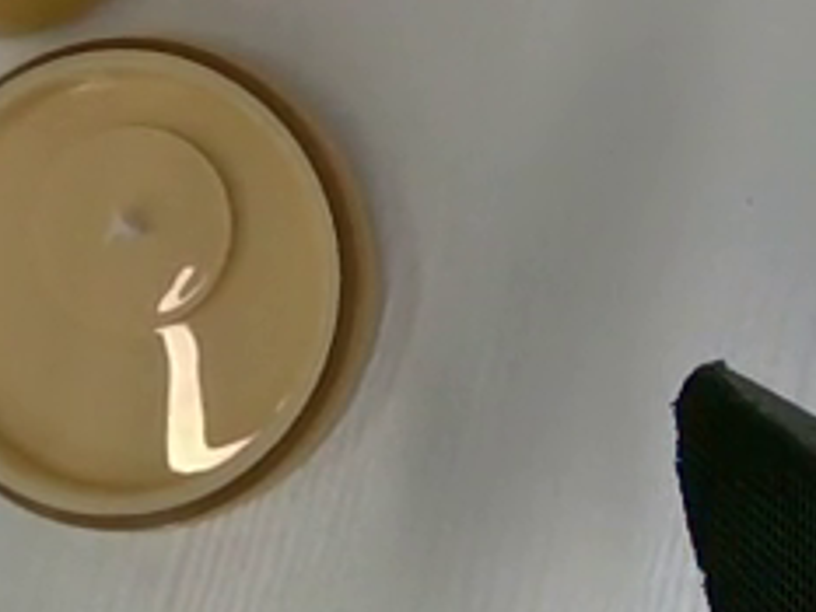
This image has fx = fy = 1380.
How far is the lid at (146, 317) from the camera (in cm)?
31.2
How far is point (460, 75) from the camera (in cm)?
31.0
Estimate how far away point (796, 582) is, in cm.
11.6
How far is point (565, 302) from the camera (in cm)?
30.0
